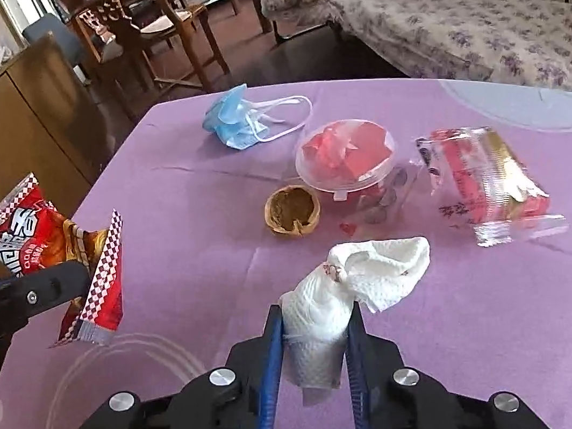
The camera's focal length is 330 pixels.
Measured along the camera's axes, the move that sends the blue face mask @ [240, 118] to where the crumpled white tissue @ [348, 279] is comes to 7 cm right, 10 cm down and 10 cm back.
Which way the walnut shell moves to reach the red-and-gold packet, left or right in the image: right.
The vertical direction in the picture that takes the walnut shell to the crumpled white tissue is down.
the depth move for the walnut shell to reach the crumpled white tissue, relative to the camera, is closer
